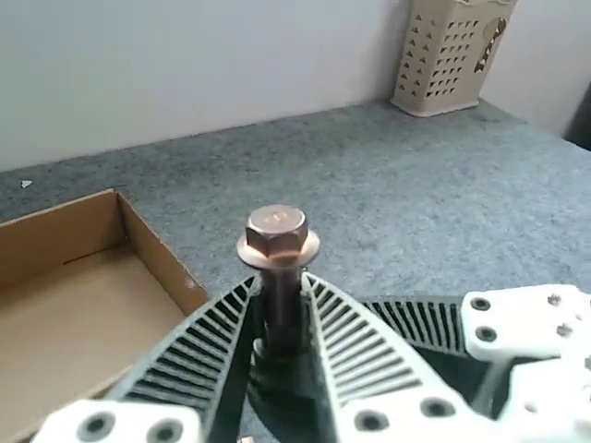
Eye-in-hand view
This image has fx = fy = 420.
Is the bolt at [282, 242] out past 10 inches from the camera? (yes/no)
no

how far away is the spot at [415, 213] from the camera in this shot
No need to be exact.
42 centimetres

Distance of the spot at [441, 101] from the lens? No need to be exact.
60 centimetres

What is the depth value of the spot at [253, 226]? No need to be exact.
10 centimetres

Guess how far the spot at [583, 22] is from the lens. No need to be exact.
75 centimetres

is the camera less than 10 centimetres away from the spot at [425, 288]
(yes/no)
no

